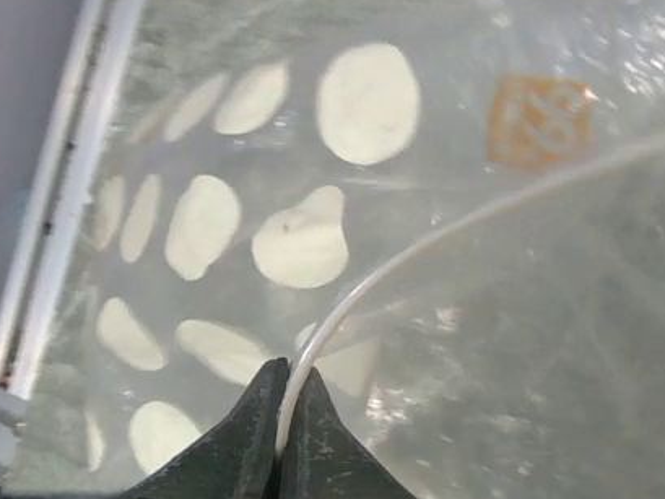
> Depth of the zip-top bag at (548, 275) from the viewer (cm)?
It's 28.2 cm away.
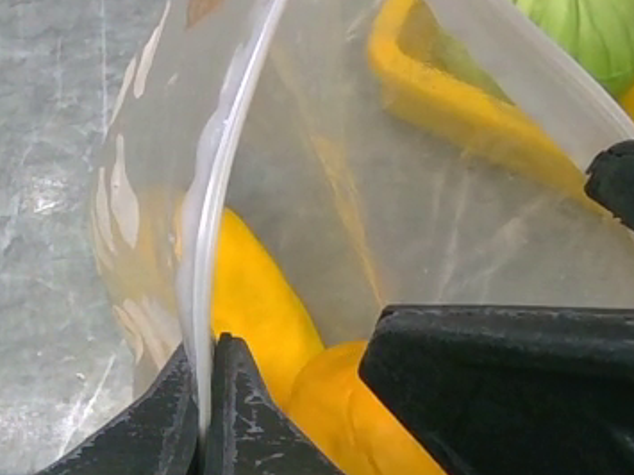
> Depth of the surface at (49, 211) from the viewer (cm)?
It's 36.2 cm away.
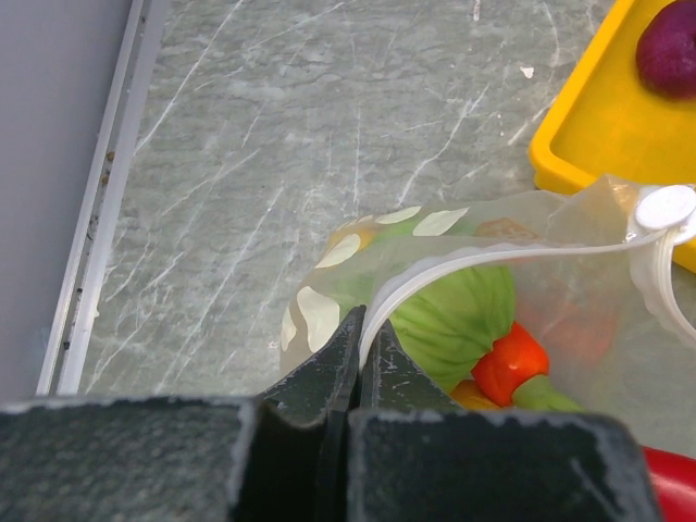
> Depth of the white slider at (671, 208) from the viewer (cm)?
It's 11.9 cm away.
